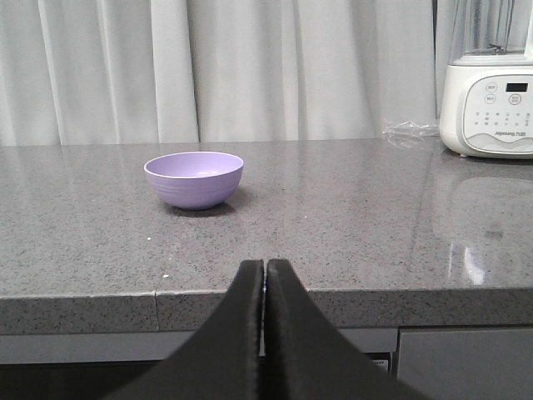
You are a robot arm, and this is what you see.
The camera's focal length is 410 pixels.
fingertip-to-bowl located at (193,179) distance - 0.393 m
